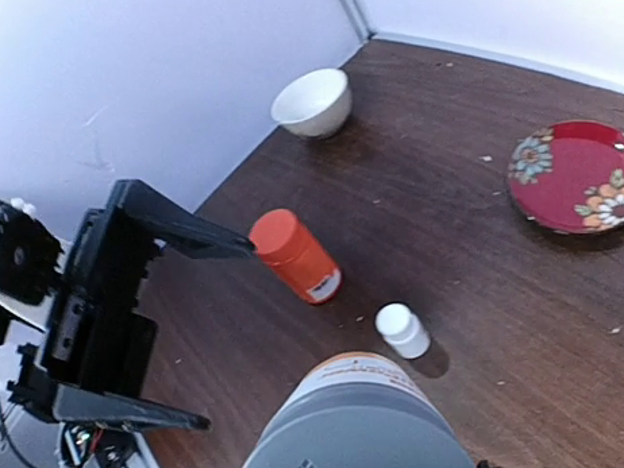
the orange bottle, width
That'd be about 2 inches.

